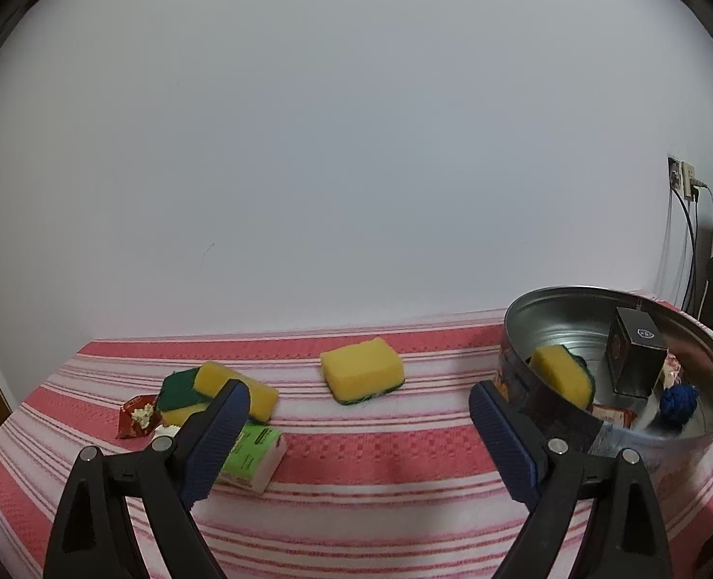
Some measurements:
The spot at (574, 390): more than 10 in from the lens or not?
[a] No [b] Yes
Answer:
a
The spot at (238, 99): more than 20 in from the lens or not?
[a] Yes [b] No
Answer:
b
The spot at (159, 204): more than 9 in from the lens or not?
[a] Yes [b] No
Answer:
a
The spot at (548, 230): more than 30 in from the lens or not?
[a] Yes [b] No
Answer:
b
The spot at (218, 324): more than 8.2 in from the lens or not?
[a] No [b] Yes
Answer:
b
The spot at (269, 53): more than 8 in from the lens or not?
[a] Yes [b] No
Answer:
a
Please tell me the depth of the spot at (359, 430) as seen from the camera.
[a] 2.0 in [b] 8.5 in [c] 4.1 in [d] 17.5 in
Answer:
b
How much distance lies between the spot at (574, 390) and the spot at (359, 430), point to point?
[a] 3.4 in [b] 6.3 in
Answer:
b
